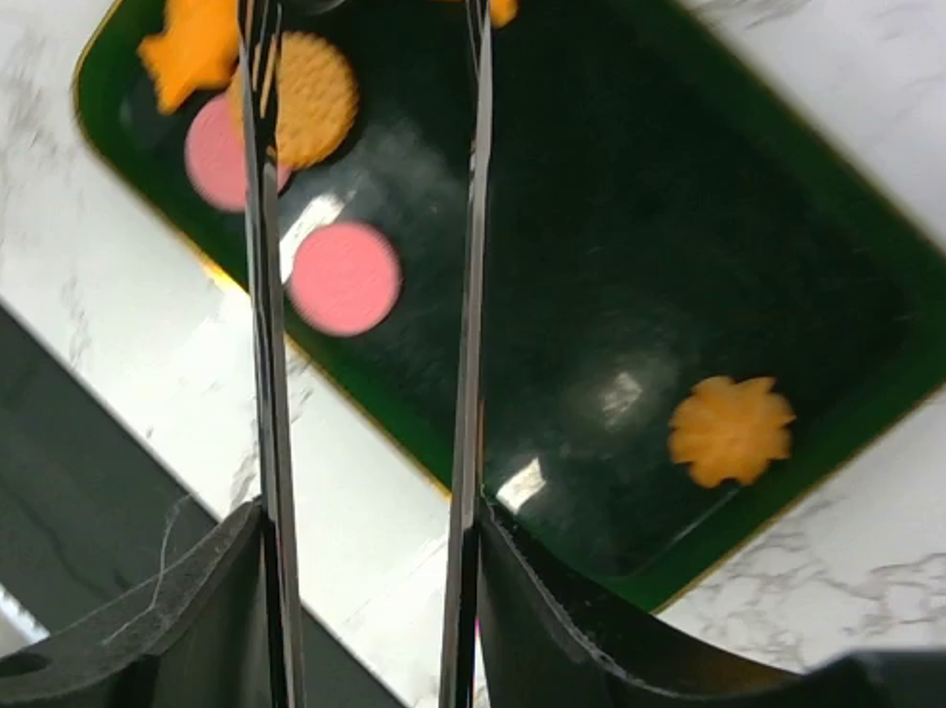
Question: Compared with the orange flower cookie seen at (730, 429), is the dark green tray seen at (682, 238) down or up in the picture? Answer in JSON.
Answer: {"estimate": "up"}

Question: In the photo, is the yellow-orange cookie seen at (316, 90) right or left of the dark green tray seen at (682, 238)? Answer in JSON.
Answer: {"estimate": "left"}

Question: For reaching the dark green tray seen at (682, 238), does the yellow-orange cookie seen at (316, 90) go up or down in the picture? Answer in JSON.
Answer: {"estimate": "down"}

